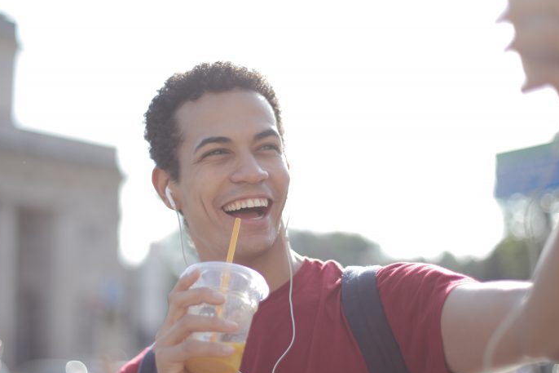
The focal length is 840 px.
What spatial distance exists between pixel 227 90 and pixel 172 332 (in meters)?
1.04

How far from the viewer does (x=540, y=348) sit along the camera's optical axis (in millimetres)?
1735

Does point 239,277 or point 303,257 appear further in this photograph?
point 303,257

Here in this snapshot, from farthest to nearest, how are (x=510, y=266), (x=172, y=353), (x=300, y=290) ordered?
(x=510, y=266) > (x=300, y=290) > (x=172, y=353)

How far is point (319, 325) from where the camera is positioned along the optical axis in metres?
2.36

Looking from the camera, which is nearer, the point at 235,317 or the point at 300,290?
the point at 235,317

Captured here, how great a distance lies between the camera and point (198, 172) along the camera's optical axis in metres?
2.71

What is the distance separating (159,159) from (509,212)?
30.9 meters

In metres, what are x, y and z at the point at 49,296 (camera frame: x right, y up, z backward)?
(-13.27, -6.34, -47.61)

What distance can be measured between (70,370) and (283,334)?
4212cm

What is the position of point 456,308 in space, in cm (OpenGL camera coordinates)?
(44, -30, -208)

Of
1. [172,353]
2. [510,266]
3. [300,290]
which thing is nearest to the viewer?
[172,353]

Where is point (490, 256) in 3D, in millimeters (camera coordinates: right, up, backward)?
(13531, -4498, -53994)

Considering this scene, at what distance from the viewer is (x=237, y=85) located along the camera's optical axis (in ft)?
9.28

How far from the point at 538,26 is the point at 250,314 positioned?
110 cm

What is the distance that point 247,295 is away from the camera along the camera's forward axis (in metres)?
2.20

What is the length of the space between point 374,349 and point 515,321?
19.3 inches

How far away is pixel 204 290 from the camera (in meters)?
2.03

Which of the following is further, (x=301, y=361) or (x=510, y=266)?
(x=510, y=266)

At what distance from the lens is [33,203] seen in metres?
46.3

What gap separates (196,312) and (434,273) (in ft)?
2.16

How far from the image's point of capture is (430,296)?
219 centimetres

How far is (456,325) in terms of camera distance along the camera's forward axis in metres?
2.06
